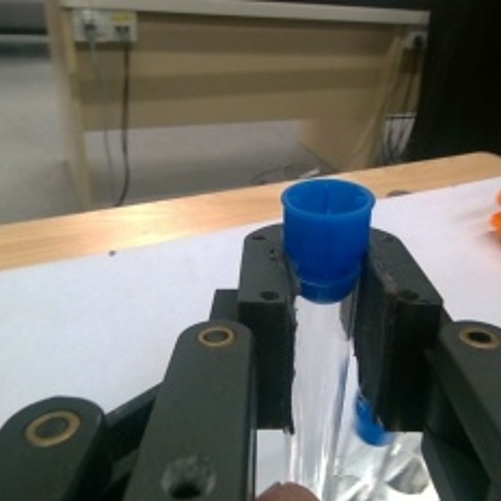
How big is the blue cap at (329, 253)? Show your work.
Physical size ≈ 2.8 cm
Endpoints: (329, 180), (329, 301)
Size in pixels = 301 - 180 = 121 px
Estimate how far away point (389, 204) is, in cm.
50.0
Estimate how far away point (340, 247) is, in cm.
9.3
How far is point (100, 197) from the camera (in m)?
1.645
